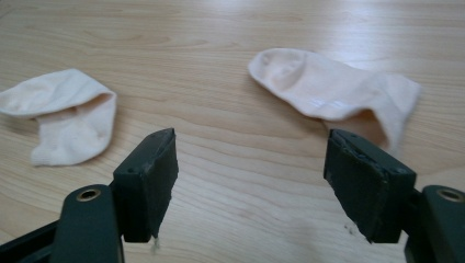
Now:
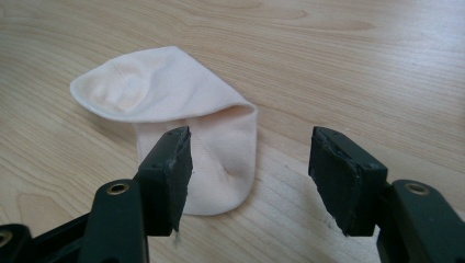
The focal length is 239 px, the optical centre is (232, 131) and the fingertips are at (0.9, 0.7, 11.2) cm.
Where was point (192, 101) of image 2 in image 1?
[76, 96]
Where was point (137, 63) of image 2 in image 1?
[44, 82]
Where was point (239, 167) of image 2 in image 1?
[103, 130]
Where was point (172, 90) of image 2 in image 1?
[65, 92]
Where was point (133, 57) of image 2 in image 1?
[40, 78]
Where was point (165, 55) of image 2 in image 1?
[65, 74]
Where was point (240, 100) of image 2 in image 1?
[105, 90]
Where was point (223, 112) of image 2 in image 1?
[96, 99]
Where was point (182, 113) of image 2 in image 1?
[68, 103]
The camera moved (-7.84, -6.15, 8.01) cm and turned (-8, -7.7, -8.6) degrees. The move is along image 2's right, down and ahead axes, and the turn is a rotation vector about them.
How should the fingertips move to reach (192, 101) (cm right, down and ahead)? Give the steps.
Match in image 1: (76, 96)
Lens distortion: small
With the camera's turn undone = (76, 96) rotated by (8, 7.7, 8.6) degrees = (123, 45)
Shift in x = 123 - 192 = -69 px
Pixels from centre = 123 - 232 = -109 px
Depth = (focal length * move right - pixels from centre * move ahead) / shift = (239 * (-7.84) - (-109) * 8.01) / (-69) = (-1873.76 - (-873.09)) / (-69) = -1000.67 / (-69) = 14.5 cm
Right of the camera = (x - centre x) * depth / focal length = (192 - 232) * 14.5 / 239 = -2.4 cm
Down from the camera = (y - centre y) * depth / focal length = (101 - 131) * 14.5 / 239 = -1.8 cm
From the fingertips = (right, down, depth) - fingertips = (-2.4, -1.8, 14.5) - (0.9, 0.7, 11.2) = (-3.3, -2.5, 3.3) cm
Is that point where the fingertips would close? no
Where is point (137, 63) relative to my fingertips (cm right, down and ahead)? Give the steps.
Match in image 1: (44, 82)
Lens distortion: small
With the camera's turn undone = (44, 82) rotated by (8, 7.7, 8.6) degrees = (95, 28)
Shift in x = 95 - 137 = -42 px
Pixels from centre = 95 - 232 = -137 px
Depth = (focal length * move right - pixels from centre * move ahead) / shift = (239 * (-7.84) - (-137) * 8.01) / (-42) = (-1873.76 - (-1097.37)) / (-42) = -776.39 / (-42) = 18.5 cm
Right of the camera = (x - centre x) * depth / focal length = (137 - 232) * 18.5 / 239 = -7.4 cm
Down from the camera = (y - centre y) * depth / focal length = (63 - 131) * 18.5 / 239 = -5.3 cm
From the fingertips = (right, down, depth) - fingertips = (-7.4, -5.3, 18.5) - (0.9, 0.7, 11.2) = (-8.3, -6.0, 7.3) cm
Is that point where the fingertips would close? no
